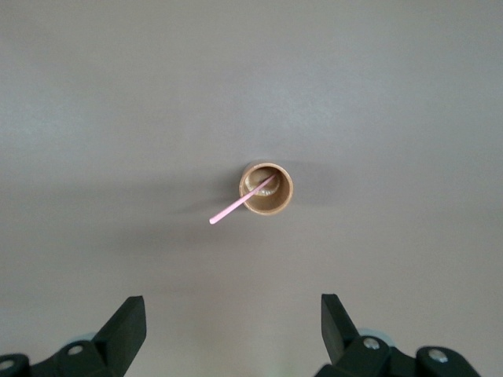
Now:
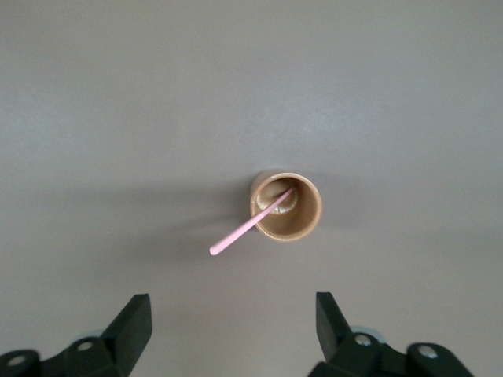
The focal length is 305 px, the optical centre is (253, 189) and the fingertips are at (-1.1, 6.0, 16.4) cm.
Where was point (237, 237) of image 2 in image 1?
[228, 211]
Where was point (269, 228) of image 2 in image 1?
[255, 205]
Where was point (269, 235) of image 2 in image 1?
[255, 210]
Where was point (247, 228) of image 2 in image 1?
[236, 205]
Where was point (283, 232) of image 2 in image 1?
[266, 208]
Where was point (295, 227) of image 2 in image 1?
[276, 204]
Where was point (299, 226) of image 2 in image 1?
[279, 203]
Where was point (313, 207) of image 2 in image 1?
[288, 188]
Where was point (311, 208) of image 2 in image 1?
[286, 189]
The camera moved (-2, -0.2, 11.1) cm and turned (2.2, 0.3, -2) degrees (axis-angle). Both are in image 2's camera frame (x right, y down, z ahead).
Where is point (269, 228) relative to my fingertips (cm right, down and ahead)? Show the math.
Match in image 1: (255, 205)
Lens distortion: small
Corrected for the turn = (255, 205) rotated by (-2.2, -0.3, 2) degrees = (253, 217)
Disparity in x = 253 - 269 = -16 px
Pixels from centre = 253 - 253 = 0 px
Depth = (focal length * move right - pixels from centre * move ahead) / disparity = (305 * (-2) - 0 * 11.1) / (-16) = (-610 - 0) / (-16) = -610 / (-16) = 38.1 cm
Right of the camera = (x - centre x) * depth / focal length = (269 - 253) * 38.1 / 305 = 2.0 cm
Down from the camera = (y - centre y) * depth / focal length = (228 - 189) * 38.1 / 305 = 4.9 cm
Offset = (right, down, depth) - fingertips = (2.0, 4.9, 38.1) - (-1.1, 6.0, 16.4) = (3.1, -1.1, 21.7) cm
Between the fingers? no
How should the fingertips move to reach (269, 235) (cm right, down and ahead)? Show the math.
Match in image 1: (255, 210)
Lens distortion: small
Corrected for the turn = (255, 210) rotated by (-2.2, -0.3, 2) degrees = (252, 222)
Disparity in x = 252 - 269 = -17 px
Pixels from centre = 252 - 253 = -1 px
Depth = (focal length * move right - pixels from centre * move ahead) / disparity = (305 * (-2) - (-1) * 11.1) / (-17) = (-610 - (-11.1)) / (-17) = -598.9 / (-17) = 35.2 cm
Right of the camera = (x - centre x) * depth / focal length = (269 - 253) * 35.2 / 305 = 1.8 cm
Down from the camera = (y - centre y) * depth / focal length = (235 - 189) * 35.2 / 305 = 5.3 cm
Offset = (right, down, depth) - fingertips = (1.8, 5.3, 35.2) - (-1.1, 6.0, 16.4) = (2.9, -0.7, 18.8) cm
Between the fingers? no
